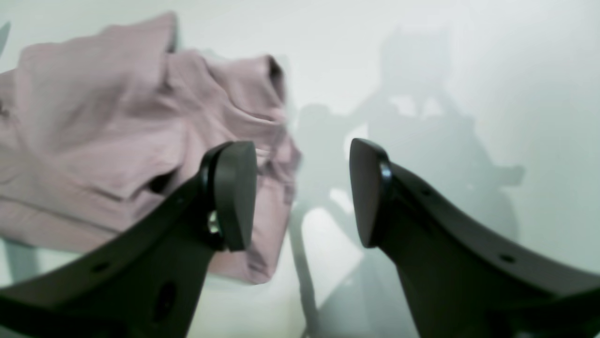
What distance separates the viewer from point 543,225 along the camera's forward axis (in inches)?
8.26

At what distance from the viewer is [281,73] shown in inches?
8.34

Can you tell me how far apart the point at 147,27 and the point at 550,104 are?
336mm

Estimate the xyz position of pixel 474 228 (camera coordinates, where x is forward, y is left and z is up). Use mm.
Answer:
(62, -42, -14)

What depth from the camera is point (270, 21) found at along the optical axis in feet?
0.69

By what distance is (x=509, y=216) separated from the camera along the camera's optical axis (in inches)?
8.36

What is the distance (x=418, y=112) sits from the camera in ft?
0.69

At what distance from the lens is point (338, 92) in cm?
21.5

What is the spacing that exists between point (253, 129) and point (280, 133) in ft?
0.07

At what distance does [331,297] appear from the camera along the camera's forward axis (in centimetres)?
24.0

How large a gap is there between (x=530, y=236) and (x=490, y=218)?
35 mm

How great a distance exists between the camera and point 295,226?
0.24m

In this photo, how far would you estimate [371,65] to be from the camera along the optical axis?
0.21 metres

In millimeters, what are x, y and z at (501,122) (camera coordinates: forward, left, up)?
(205, -161, 38)

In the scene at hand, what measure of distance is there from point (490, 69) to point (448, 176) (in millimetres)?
90

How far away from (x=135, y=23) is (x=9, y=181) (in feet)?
0.62

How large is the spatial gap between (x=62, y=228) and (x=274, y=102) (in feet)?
0.79

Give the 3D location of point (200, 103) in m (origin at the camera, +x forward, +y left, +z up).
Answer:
(0.222, 0.087, 0.056)
